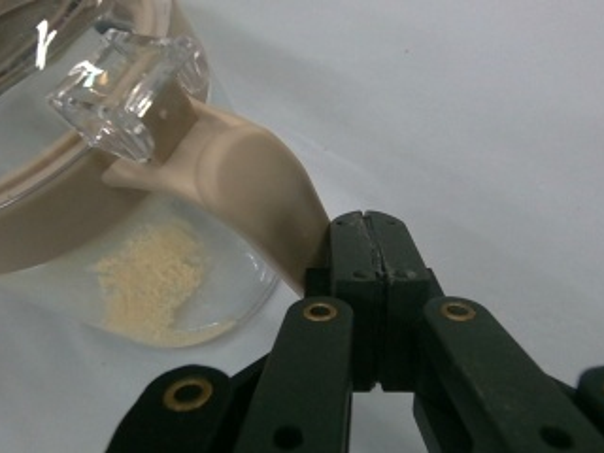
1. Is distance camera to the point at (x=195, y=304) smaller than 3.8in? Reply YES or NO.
NO
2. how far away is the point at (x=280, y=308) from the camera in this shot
14.8cm
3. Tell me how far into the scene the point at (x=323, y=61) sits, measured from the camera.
20.3cm
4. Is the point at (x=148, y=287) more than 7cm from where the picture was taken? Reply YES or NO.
YES
